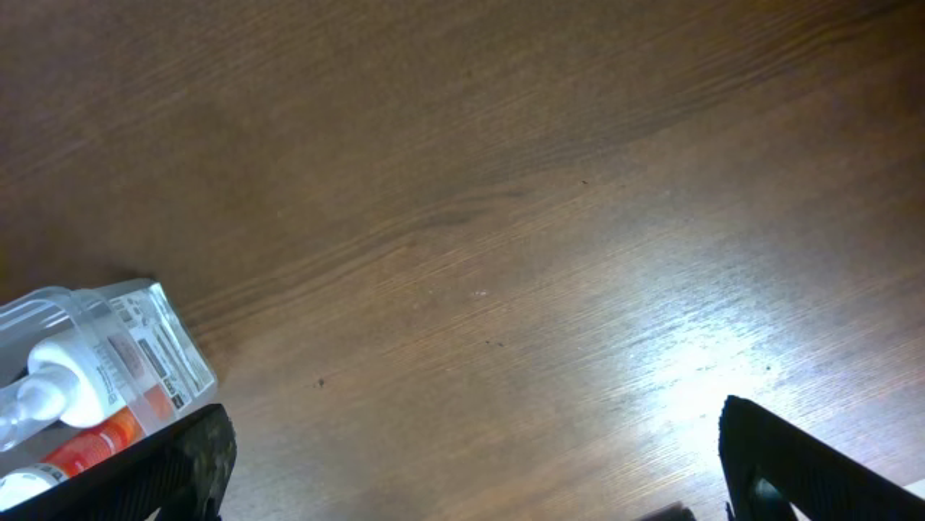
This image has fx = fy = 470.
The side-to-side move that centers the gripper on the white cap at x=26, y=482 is 24cm left.
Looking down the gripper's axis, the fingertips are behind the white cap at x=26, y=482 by 11cm.
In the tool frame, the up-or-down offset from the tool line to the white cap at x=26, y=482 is 15cm down.
